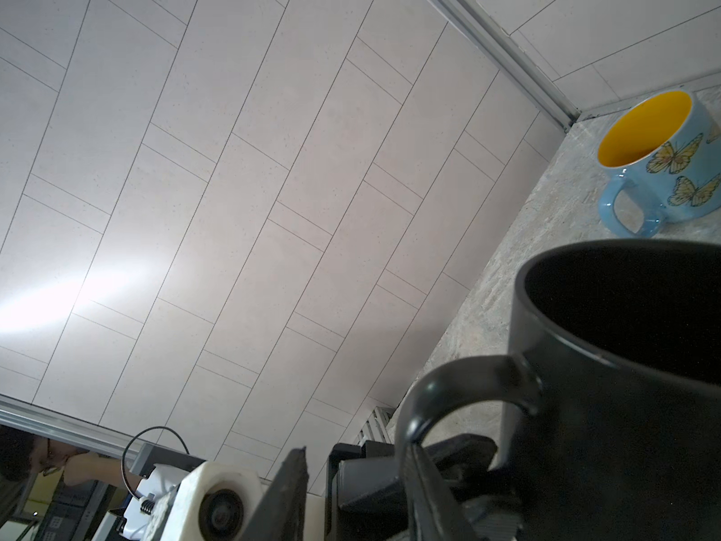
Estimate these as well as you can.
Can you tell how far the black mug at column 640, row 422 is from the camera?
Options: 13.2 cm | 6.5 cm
6.5 cm
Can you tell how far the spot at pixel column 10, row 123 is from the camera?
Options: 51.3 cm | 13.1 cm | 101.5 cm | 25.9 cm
51.3 cm
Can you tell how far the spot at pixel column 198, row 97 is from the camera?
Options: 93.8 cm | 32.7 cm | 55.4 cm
55.4 cm
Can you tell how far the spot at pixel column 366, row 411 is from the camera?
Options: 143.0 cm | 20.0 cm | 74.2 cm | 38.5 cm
74.2 cm
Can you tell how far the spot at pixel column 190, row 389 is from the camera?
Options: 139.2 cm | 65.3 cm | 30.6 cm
65.3 cm
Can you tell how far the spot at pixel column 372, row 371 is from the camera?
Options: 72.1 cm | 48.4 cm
72.1 cm
